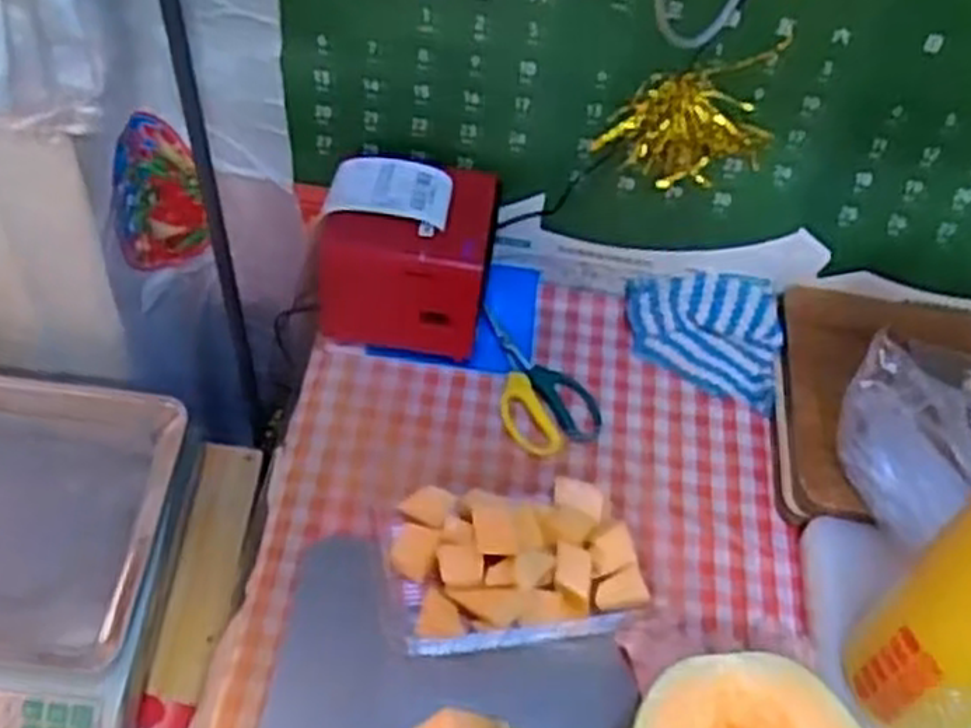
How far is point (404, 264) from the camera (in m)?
0.749
